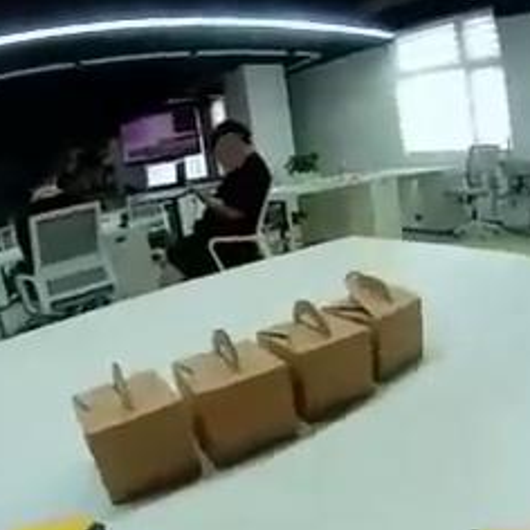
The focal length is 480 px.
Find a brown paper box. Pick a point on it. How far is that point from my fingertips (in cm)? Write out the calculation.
Where the fingertips would meet: pixel (264, 502), depth: about 12.4 cm
Brown paper box: pixel (135, 423), depth: about 40.7 cm
Ahead = object depth - fingertip depth = 40.7 - 12.4 = 28.3 cm
Right of the fingertips: about -12.1 cm
Down from the fingertips: about 4.3 cm
Total distance = sqrt(ahead^2 + right^2 + down^2) = sqrt(28.3^2 + (-12.1)^2 + 4.3^2) = 31.1 cm
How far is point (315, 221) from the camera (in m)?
5.06
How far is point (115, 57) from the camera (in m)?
4.61
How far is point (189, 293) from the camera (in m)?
1.13
